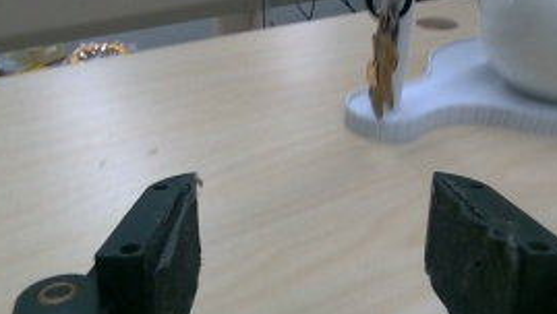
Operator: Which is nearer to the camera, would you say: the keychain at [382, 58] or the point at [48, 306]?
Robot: The point at [48, 306].
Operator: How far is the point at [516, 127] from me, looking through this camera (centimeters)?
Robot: 32.0 cm.
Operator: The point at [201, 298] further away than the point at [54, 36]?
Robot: No.
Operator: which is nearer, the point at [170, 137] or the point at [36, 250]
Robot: The point at [36, 250].
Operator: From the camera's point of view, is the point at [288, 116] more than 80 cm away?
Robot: No.
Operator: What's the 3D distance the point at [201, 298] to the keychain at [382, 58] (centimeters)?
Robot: 18.6 cm.
